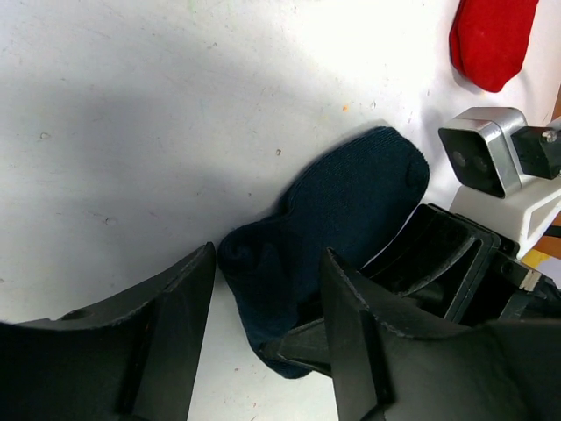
<question>So in this frame, is the navy fabric sock at x=355, y=196 off to the right or the left of the gripper?</question>
<answer>Right</answer>
<question>Is the red sock at x=489, y=34 to the right of the fingers? Yes or no?</question>
<answer>Yes</answer>
<question>Up or down: where is the red sock at x=489, y=34 in the image relative to the navy fabric sock at x=355, y=196?</question>
<answer>Up</answer>
